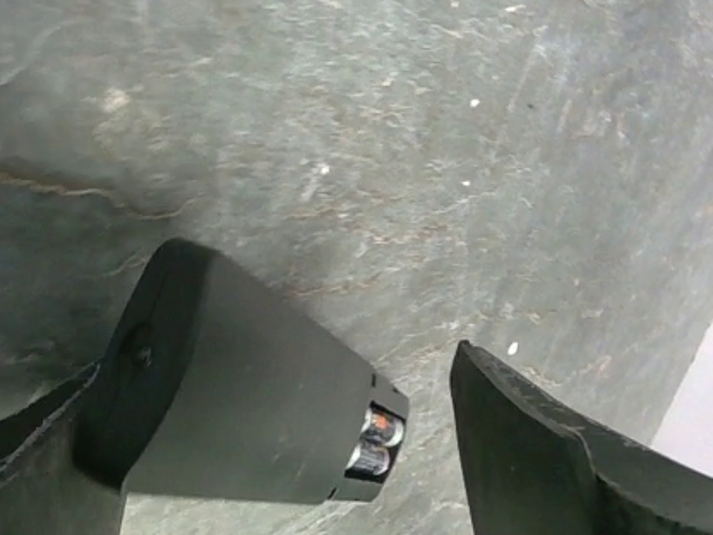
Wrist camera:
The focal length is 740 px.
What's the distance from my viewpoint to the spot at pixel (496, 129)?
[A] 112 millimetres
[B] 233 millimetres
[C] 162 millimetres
B

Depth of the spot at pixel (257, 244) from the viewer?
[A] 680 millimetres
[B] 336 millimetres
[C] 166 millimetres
C

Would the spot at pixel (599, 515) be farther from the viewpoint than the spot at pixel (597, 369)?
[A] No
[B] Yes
A

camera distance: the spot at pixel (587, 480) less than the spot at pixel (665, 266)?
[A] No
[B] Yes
B

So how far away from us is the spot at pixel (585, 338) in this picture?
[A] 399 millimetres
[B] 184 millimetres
A

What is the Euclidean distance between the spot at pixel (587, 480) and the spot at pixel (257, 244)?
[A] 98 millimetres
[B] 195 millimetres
A

